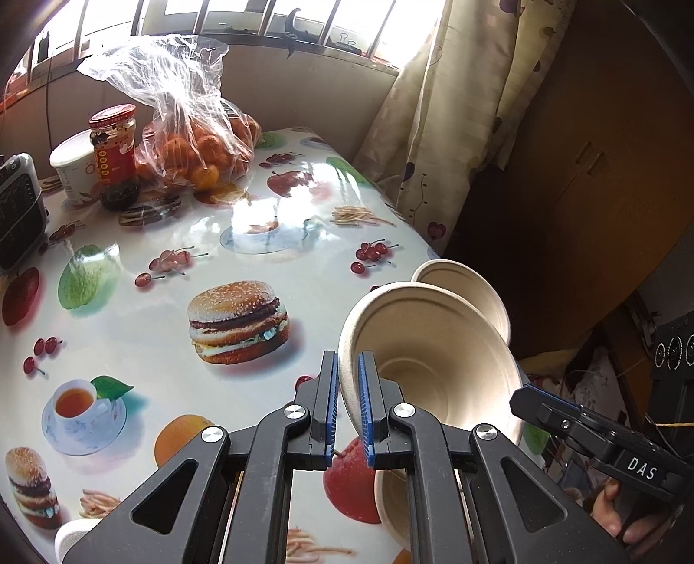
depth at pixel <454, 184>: 493 mm.
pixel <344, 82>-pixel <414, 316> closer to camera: Pixel <414, 316>.
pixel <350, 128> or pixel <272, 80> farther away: Pixel <350, 128>.
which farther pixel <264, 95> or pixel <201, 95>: Pixel <264, 95>.
